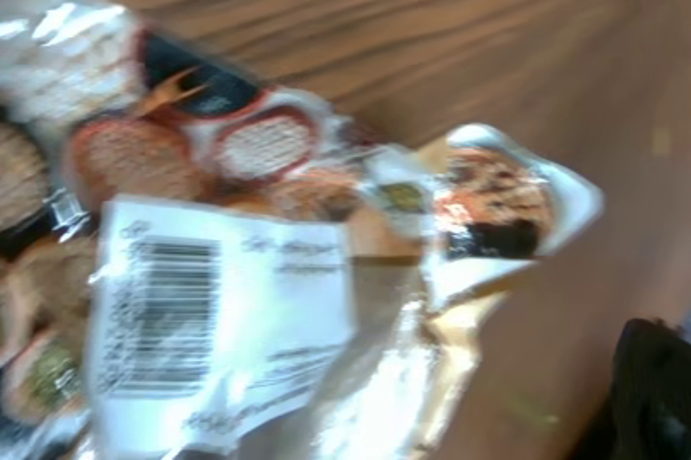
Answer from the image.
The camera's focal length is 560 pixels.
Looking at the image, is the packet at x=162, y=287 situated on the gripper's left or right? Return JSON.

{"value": "left"}

